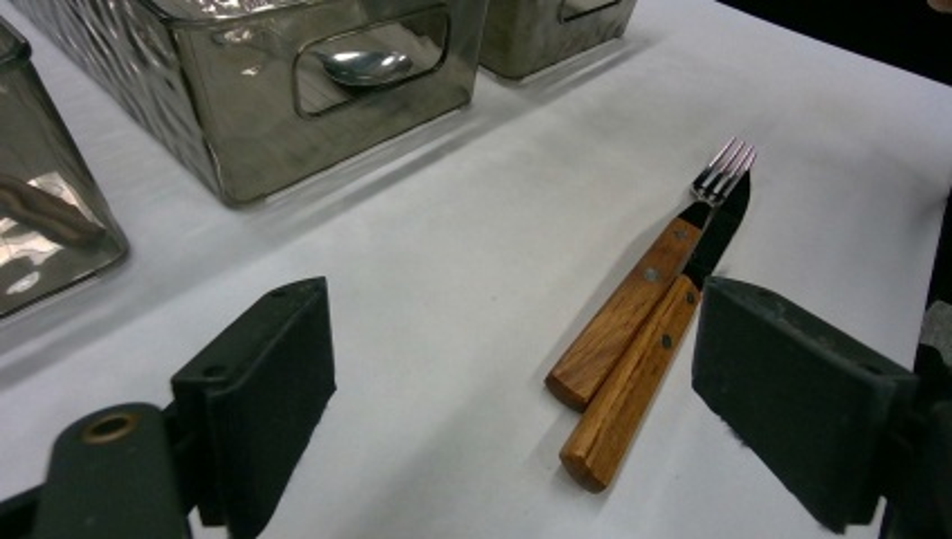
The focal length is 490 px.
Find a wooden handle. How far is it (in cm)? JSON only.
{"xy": [600, 441], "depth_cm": 14.2}
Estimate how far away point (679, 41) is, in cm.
38.8
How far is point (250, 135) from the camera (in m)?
0.181
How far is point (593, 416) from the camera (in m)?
0.148
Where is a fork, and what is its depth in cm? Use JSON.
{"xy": [575, 376], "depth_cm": 16.1}
